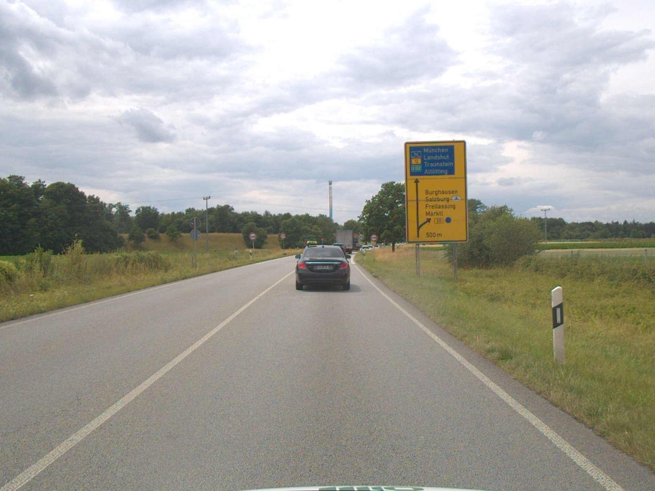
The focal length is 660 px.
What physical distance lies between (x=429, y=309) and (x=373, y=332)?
11.9ft

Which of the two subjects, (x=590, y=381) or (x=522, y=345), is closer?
(x=590, y=381)

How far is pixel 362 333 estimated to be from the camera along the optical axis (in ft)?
37.8

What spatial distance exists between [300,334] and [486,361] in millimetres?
3616

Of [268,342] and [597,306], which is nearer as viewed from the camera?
[268,342]

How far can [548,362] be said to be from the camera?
7.80 meters

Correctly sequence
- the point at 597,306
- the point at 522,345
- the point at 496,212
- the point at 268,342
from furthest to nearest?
the point at 496,212, the point at 597,306, the point at 268,342, the point at 522,345

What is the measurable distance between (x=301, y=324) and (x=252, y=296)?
704 cm

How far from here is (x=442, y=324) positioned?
1280 centimetres

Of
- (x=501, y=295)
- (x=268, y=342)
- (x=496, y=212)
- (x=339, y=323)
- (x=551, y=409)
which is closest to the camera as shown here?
(x=551, y=409)

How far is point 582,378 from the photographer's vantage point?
278 inches

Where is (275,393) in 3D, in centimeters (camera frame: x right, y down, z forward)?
(-53, 146, 686)

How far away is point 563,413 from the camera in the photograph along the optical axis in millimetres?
6148

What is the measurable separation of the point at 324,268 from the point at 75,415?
49.3 ft

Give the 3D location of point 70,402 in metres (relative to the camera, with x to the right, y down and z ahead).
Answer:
(-2.49, 1.45, 6.44)

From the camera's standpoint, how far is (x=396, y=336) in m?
11.2

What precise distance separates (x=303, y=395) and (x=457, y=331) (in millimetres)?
5270

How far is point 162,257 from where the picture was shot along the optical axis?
1706 inches

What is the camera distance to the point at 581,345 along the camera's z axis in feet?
33.8

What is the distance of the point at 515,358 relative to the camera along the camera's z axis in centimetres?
849

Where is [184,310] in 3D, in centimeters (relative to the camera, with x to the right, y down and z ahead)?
(-335, 145, 1552)

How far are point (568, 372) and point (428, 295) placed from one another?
11.5 metres

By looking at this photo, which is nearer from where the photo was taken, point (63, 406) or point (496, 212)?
point (63, 406)
